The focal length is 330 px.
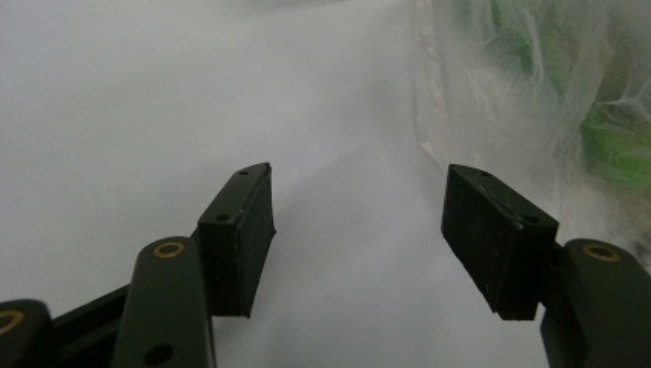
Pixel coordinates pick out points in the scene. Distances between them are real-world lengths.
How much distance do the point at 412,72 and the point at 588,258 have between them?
14.8 cm

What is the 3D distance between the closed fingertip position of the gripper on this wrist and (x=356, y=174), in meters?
0.043

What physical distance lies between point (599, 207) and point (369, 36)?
0.158 meters

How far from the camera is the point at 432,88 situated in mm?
188

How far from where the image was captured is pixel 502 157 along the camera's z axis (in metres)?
0.178

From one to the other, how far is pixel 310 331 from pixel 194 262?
0.072m

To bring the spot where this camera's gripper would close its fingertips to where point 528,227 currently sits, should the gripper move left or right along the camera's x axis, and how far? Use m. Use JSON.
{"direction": "right", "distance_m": 0.033}

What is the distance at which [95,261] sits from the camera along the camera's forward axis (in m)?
0.108

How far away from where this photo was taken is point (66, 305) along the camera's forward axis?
101 mm

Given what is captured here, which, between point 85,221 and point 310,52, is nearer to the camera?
point 85,221

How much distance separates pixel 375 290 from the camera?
0.135 meters

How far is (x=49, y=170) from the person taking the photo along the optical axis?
0.378 ft

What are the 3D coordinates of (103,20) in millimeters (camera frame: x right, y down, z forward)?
(-98, -72, 146)

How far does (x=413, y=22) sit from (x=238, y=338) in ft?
0.654

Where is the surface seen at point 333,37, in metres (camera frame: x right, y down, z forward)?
(0.005, -0.081, 0.183)

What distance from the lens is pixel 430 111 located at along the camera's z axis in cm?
18.0

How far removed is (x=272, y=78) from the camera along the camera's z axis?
0.523 ft

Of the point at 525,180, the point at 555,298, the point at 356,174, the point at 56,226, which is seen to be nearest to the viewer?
the point at 555,298

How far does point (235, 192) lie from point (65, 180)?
0.074 m

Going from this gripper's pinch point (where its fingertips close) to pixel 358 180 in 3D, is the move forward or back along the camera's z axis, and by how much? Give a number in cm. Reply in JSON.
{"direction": "forward", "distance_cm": 4.1}

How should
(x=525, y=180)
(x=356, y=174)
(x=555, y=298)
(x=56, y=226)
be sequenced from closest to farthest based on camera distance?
(x=555, y=298), (x=56, y=226), (x=356, y=174), (x=525, y=180)

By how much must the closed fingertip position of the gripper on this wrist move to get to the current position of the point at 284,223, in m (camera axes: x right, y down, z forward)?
(-0.026, 0.014, 0.024)

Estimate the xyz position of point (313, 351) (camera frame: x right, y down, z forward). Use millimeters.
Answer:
(-4, 61, 120)

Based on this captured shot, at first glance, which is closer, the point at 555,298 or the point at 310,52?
the point at 555,298

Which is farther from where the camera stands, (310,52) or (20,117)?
(310,52)

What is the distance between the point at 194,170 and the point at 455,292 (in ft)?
0.394

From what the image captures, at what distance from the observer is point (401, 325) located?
132 mm
